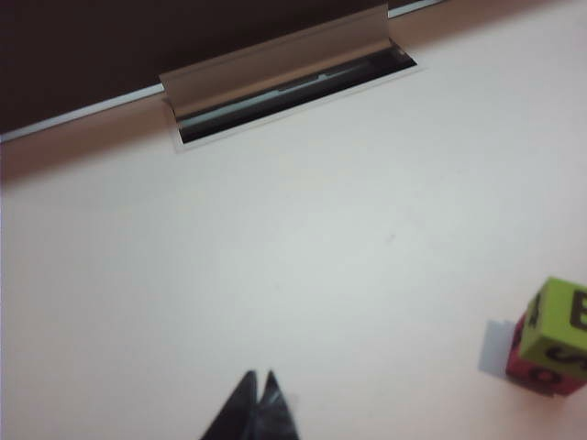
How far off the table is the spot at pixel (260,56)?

~3.8cm.

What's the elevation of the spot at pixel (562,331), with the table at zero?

~9.7cm.

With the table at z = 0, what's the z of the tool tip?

~29.6cm.

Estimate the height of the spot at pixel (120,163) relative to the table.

~0.0cm.

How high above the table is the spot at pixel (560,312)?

~9.7cm.

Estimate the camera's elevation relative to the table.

~39.3cm.

